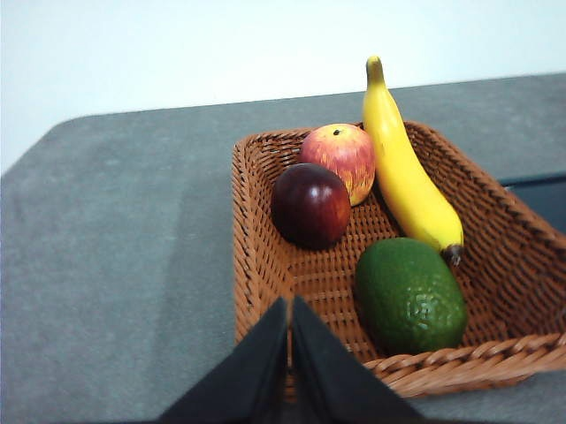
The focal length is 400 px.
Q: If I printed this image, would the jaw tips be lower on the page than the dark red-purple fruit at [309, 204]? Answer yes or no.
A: yes
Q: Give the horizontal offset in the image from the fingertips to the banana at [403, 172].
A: right by 0.096 m
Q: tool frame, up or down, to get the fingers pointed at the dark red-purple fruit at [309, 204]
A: down
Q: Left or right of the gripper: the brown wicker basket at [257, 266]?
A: left
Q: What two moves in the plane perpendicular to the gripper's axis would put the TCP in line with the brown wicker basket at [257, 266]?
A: left by 0.020 m, down by 0.042 m
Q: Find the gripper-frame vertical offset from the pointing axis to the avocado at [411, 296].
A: down by 0.047 m
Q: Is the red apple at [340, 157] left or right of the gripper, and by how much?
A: right by 0.042 m
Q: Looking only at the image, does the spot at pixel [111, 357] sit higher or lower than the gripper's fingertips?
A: lower
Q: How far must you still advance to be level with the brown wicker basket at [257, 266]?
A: approximately 0.106 m
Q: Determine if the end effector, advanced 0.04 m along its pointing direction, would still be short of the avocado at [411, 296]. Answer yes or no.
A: yes
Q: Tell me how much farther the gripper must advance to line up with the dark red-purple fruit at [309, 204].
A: approximately 0.176 m
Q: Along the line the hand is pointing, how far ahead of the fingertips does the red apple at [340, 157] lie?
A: approximately 0.226 m
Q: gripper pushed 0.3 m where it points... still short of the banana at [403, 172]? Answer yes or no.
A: no
